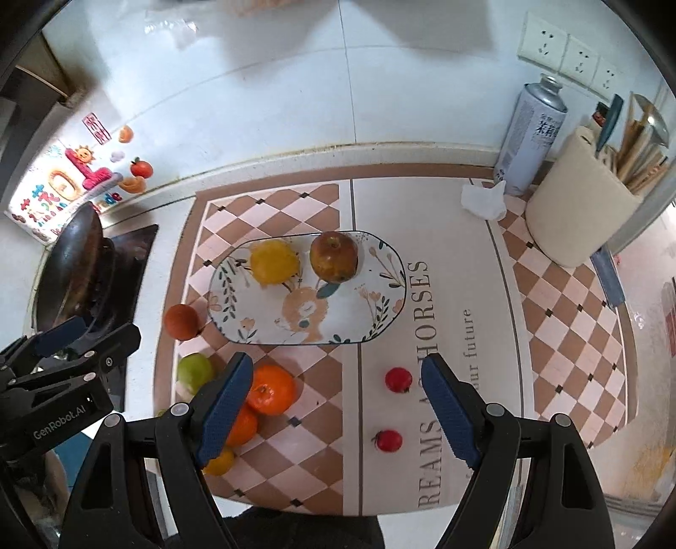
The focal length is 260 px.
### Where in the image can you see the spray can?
<530, 139>

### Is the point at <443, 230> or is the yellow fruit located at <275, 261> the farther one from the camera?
point at <443, 230>

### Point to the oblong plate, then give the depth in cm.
<380, 292>, 34.7 centimetres

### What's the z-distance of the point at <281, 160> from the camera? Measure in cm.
43.7

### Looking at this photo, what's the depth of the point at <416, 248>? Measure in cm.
37.8

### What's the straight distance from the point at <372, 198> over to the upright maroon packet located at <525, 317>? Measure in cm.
can't see any upright maroon packet

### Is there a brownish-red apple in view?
yes

